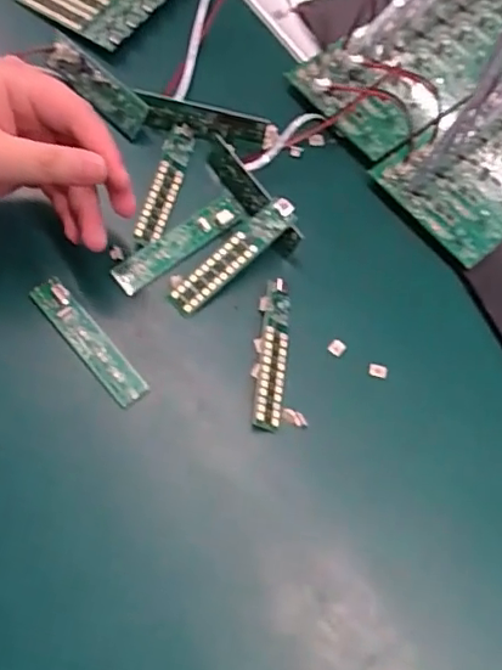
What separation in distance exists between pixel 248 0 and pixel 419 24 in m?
0.126

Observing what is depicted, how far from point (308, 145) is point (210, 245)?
0.325 ft

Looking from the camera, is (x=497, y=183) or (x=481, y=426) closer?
(x=481, y=426)

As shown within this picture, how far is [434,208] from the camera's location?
41.5 centimetres

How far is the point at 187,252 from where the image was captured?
0.394 meters

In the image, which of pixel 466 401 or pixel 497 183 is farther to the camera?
pixel 497 183

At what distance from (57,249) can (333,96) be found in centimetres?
20.3

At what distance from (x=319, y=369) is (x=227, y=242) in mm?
88

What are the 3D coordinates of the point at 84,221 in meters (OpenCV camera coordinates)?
(-0.085, -0.058, 0.346)

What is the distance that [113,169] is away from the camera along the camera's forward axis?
32.5 cm

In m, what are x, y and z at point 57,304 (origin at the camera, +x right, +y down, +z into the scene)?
(-0.106, -0.017, 0.371)

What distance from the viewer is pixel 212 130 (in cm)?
42.8

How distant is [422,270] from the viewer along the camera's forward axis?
40.2cm

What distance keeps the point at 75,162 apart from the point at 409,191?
201 mm

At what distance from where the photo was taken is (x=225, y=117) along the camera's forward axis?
41.7 centimetres

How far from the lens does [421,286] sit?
0.399 metres

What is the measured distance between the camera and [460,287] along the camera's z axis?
401mm

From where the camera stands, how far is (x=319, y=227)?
0.410 meters

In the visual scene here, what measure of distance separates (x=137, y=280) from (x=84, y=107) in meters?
0.098

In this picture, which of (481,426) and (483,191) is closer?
(481,426)

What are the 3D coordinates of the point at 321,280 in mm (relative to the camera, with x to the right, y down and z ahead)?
(42, -32, 404)
